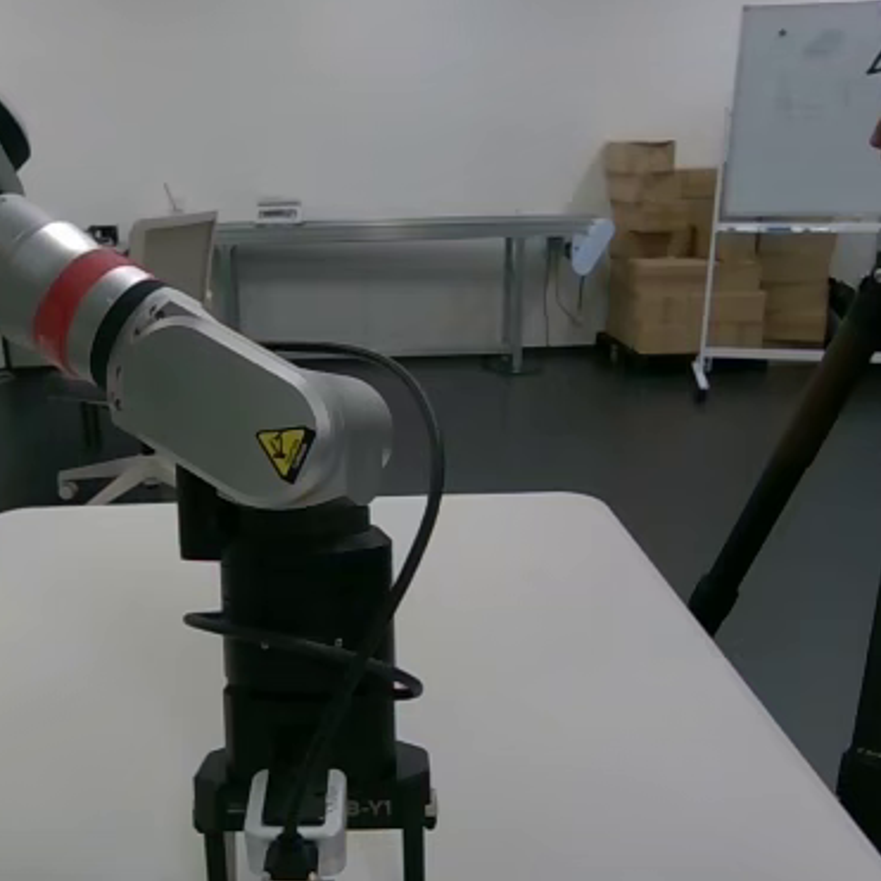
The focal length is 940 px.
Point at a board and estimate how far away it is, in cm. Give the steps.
Location: (803, 112)
Edge pixels: (821, 3), (821, 217)
Size in pixels = 217 - 3 = 214 px
Real size: about 92.8 cm
Distance from the camera = focal length * real size / size in pixels = 940 * 92.8 / 214 = 407.6 cm
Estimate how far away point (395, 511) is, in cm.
111.8
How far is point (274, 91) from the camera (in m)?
4.96
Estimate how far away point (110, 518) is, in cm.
113.0
